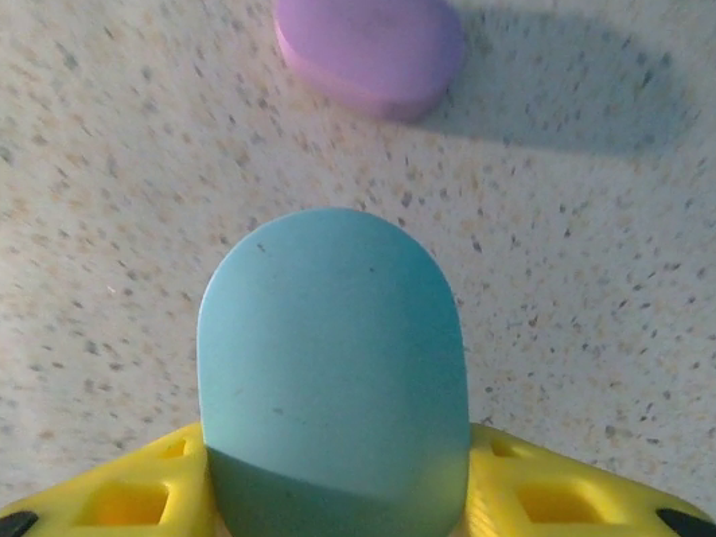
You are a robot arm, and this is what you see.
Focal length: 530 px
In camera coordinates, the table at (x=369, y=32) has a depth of 6.1 inches.
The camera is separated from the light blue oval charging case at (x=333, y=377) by 3.0 inches.
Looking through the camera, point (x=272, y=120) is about 6.9 inches away.
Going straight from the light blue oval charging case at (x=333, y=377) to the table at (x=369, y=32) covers 4.5 inches.
